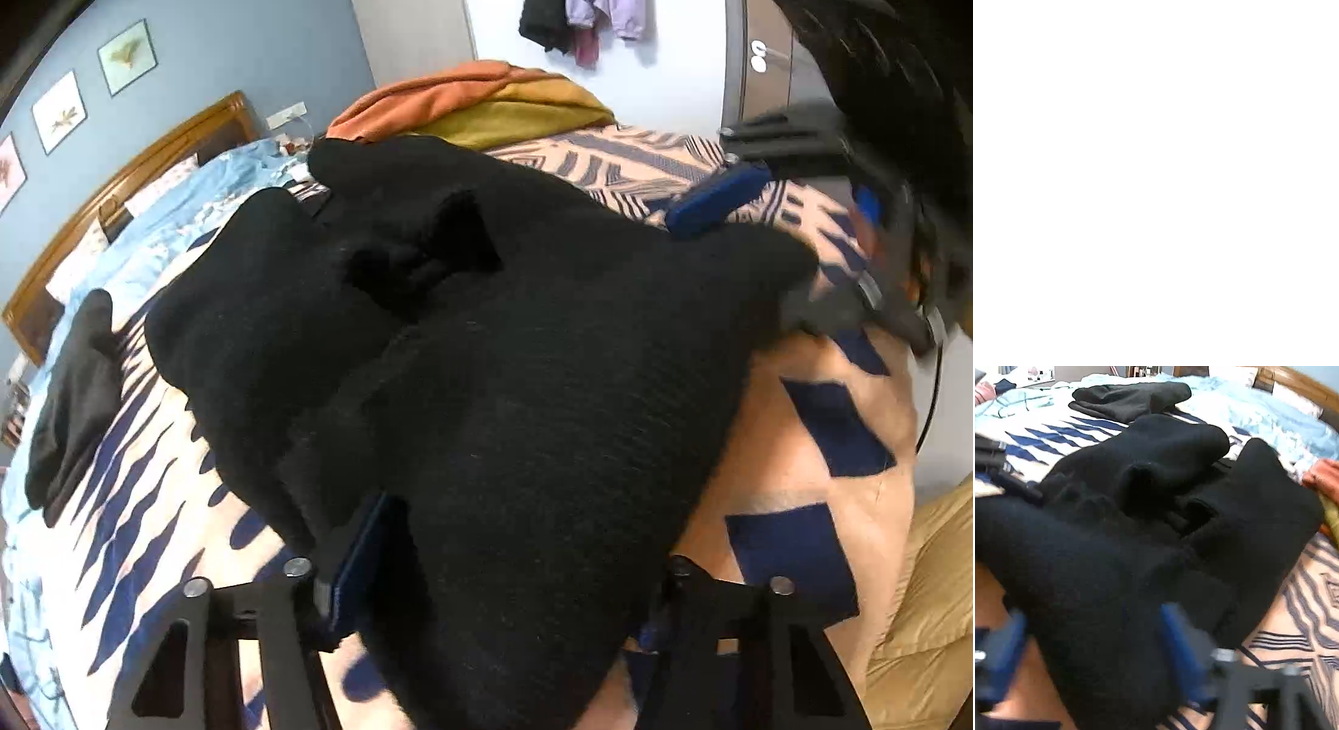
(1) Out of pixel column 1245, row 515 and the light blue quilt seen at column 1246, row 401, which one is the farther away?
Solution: The light blue quilt seen at column 1246, row 401.
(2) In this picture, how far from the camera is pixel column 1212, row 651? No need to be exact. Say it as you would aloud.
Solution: Eight centimetres.
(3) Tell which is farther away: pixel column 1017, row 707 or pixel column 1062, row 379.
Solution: Pixel column 1062, row 379.
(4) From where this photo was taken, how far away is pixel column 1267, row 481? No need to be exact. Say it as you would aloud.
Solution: Twenty-two centimetres.
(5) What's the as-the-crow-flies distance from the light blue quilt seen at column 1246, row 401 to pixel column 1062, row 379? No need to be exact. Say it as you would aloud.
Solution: One hundred ninety-two centimetres.
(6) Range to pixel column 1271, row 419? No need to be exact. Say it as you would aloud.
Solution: One hundred thirteen centimetres.
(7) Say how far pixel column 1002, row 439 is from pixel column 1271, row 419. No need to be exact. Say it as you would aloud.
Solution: One hundred thirty-two centimetres.
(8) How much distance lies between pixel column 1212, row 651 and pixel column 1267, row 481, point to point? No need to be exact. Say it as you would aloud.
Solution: Nineteen centimetres.
